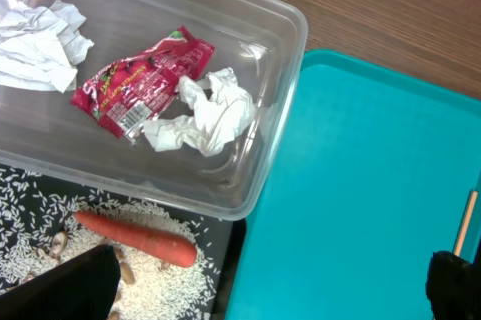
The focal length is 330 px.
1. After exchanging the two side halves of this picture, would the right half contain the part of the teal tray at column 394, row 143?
No.
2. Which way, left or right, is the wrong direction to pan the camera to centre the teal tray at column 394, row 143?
Left.
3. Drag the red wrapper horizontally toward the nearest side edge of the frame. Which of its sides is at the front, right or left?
Left.
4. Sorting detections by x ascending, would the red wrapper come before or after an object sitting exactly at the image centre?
Before.
